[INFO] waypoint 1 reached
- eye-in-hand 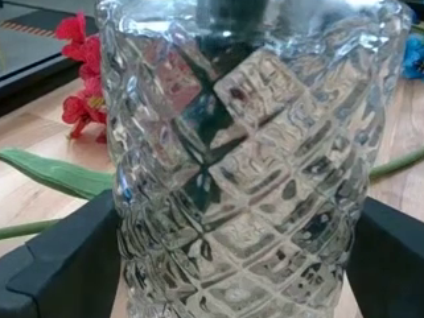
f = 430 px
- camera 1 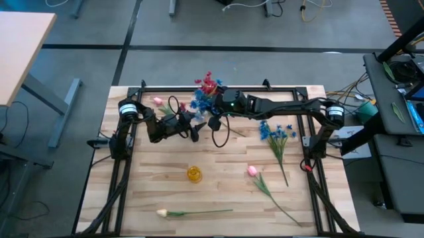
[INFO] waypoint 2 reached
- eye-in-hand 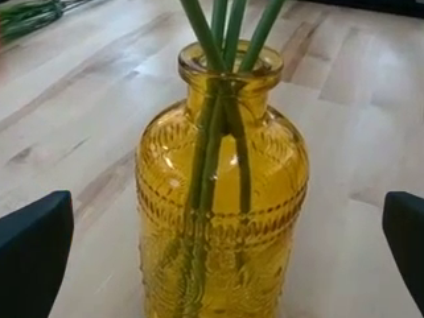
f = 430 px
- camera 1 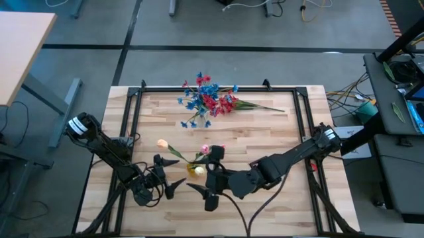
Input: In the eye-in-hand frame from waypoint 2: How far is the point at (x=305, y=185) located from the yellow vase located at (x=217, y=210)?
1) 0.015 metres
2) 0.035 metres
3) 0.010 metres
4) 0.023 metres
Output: 2
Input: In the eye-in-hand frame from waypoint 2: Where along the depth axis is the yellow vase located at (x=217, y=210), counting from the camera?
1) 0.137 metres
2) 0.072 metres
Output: 1
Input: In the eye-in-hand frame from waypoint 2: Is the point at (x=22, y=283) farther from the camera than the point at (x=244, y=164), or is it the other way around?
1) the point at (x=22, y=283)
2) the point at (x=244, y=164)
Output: 2
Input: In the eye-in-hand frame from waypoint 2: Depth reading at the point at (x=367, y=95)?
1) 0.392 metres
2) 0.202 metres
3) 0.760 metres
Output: 1
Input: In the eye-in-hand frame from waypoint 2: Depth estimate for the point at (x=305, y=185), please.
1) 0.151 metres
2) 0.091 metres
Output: 1
